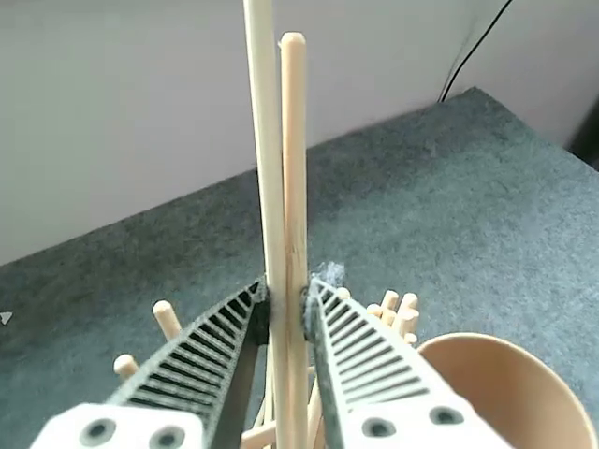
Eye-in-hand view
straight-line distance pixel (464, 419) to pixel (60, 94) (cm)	34.8
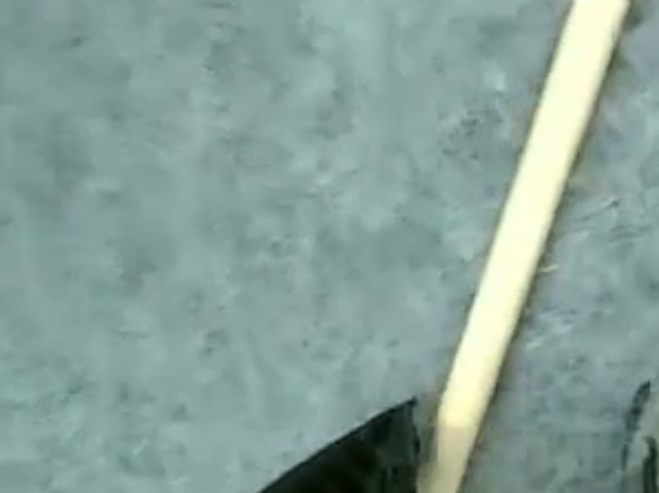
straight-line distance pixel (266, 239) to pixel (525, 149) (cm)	3.2
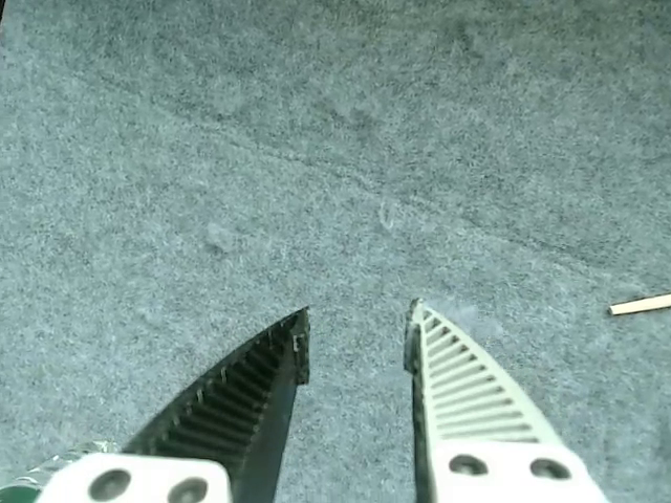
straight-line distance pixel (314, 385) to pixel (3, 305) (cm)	20.7
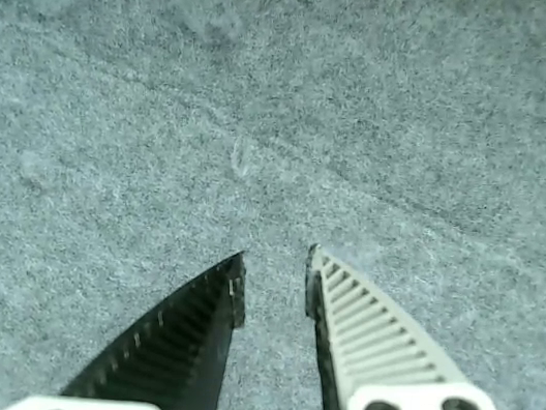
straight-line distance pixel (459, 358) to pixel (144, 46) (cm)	19.8
